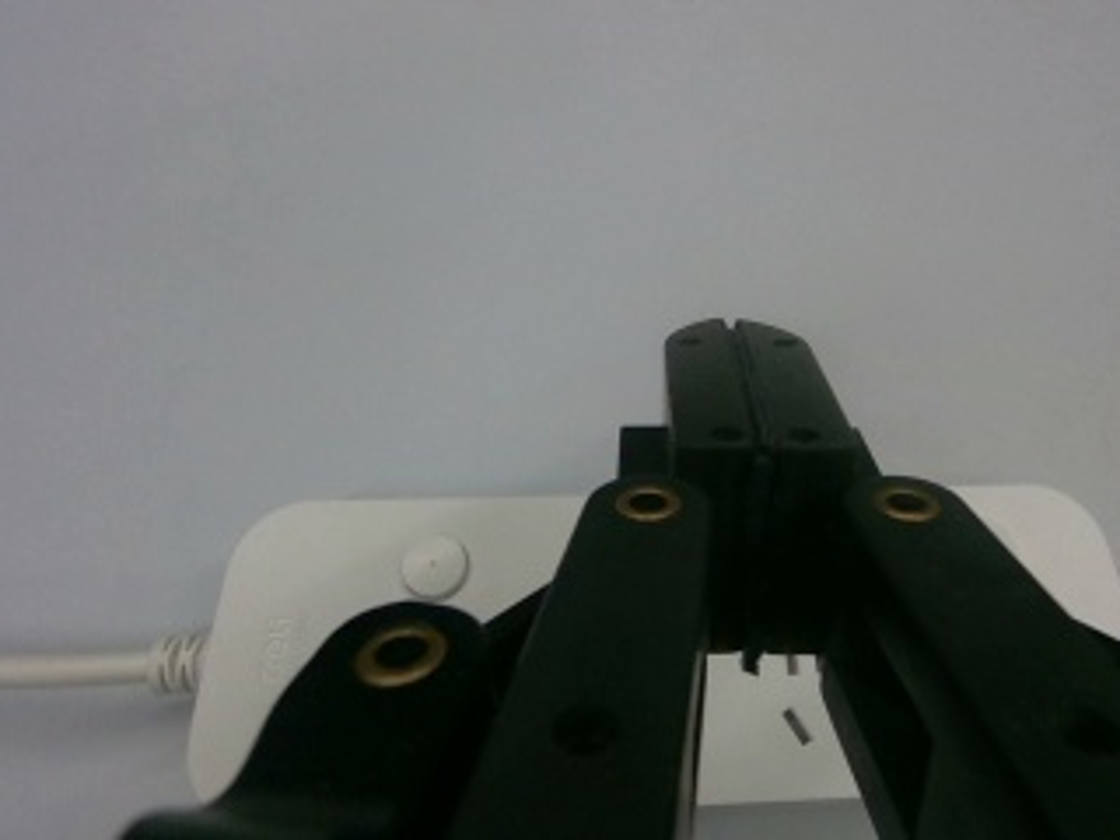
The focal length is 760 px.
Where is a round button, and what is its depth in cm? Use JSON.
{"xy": [432, 565], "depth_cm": 16.9}
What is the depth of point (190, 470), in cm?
21.2
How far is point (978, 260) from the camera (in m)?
0.261
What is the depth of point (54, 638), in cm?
18.9
